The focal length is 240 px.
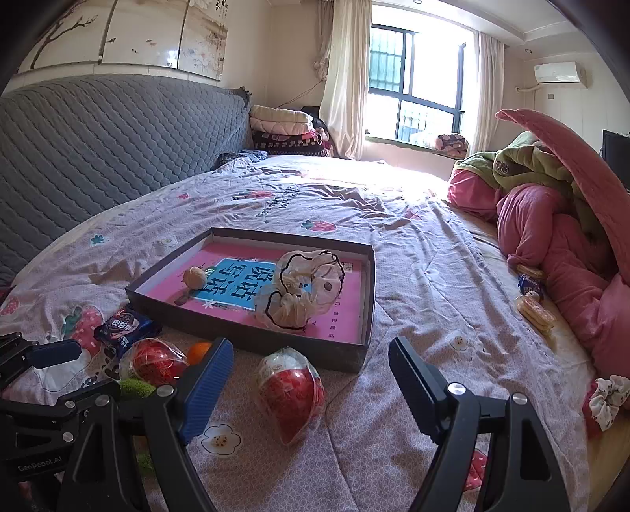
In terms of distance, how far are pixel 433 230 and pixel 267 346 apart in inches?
19.86

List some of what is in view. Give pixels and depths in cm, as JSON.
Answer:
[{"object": "wrapped red ball", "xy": [289, 392], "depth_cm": 14.4}, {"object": "box", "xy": [252, 337], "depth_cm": 21.8}]

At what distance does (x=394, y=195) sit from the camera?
774 millimetres

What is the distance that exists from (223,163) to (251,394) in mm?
1412

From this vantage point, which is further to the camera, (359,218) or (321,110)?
(321,110)

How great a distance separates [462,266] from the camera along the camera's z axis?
39.8 centimetres

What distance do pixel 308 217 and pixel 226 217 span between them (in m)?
0.193

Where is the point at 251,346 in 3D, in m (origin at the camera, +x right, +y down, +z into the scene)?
(-0.060, 0.069, 0.225)

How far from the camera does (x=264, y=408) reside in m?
0.148

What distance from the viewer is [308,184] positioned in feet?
2.559

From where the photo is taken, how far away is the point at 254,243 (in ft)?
1.403

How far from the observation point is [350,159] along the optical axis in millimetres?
2394

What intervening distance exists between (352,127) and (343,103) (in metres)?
0.302

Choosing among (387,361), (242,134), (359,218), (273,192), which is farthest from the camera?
(242,134)

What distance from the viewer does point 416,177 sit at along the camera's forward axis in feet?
3.738

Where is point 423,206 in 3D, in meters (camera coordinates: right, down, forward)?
(0.349, -0.218, 0.685)

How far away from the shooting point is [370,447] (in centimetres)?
14.8

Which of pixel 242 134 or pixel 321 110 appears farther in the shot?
pixel 321 110
